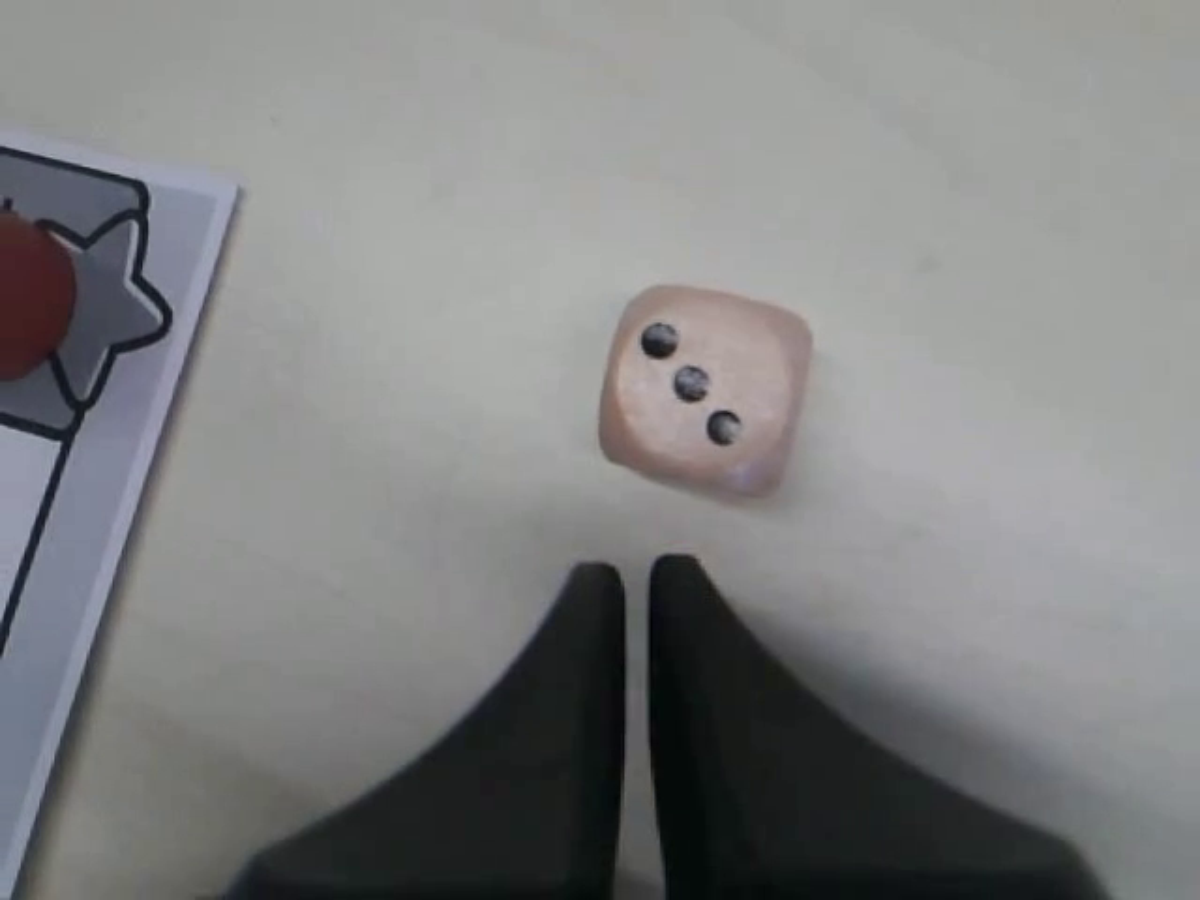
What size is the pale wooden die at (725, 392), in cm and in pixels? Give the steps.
Actual size ~ 3.0 cm
Edges: (608, 368), (799, 408)
Size in the image = sqrt((799 - 608)**2 + (408 - 368)**2) = 195 px
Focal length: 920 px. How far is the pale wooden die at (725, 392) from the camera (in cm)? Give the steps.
Depth = focal length * actual size / size in the image = 920 * 3.0 / 195 = 14.2 cm
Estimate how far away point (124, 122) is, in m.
0.184
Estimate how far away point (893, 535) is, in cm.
16.0
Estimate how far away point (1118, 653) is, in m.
0.154
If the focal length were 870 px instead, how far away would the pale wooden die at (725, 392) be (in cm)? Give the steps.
Depth = focal length * actual size / size in the image = 870 * 3.0 / 195 = 13.4 cm
